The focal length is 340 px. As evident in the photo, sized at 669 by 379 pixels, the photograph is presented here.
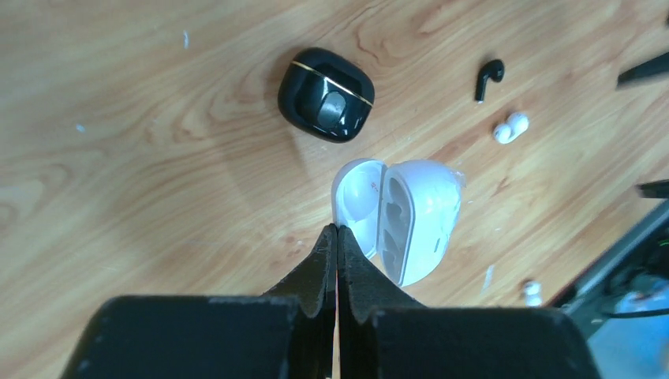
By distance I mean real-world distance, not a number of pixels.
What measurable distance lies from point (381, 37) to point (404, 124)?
5.9 cm

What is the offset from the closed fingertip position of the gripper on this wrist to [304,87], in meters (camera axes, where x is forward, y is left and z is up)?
(0.026, 0.017, 0.072)

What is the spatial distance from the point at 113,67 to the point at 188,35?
0.037 meters

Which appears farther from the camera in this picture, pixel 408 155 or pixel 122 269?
pixel 408 155

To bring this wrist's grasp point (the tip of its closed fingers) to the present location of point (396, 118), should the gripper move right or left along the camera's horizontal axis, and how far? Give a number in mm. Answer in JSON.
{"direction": "right", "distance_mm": 39}

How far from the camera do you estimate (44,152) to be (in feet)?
0.509

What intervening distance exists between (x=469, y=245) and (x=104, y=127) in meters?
0.287

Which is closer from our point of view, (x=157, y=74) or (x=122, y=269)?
(x=157, y=74)

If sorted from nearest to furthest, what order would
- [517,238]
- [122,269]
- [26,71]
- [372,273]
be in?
1. [372,273]
2. [26,71]
3. [122,269]
4. [517,238]

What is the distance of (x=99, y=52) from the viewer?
0.152m

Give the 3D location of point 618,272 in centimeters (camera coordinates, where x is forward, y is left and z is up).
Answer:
(46.2, -38.0, -10.9)

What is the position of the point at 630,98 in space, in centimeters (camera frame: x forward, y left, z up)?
(34.6, -29.8, 9.7)

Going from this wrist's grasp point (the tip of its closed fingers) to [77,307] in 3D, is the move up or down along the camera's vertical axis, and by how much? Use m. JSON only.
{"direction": "down", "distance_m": 0.045}

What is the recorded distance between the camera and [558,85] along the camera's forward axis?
29.3 cm

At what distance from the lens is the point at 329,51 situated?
0.593 ft

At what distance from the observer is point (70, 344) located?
18.8 cm

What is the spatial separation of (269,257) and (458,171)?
0.161 meters

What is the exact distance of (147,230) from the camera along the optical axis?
0.186 m

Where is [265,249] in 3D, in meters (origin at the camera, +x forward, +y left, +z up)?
(0.221, 0.049, -0.036)

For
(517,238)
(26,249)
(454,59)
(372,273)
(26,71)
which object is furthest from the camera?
(517,238)

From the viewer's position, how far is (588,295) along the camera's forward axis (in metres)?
0.456

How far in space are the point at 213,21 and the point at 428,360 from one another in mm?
183

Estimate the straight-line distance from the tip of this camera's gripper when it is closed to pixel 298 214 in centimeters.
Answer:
7.9

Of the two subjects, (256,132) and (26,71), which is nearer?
(26,71)

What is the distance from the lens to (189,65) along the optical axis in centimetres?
16.9

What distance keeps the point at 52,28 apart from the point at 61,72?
0.018m

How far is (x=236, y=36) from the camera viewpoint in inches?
6.83
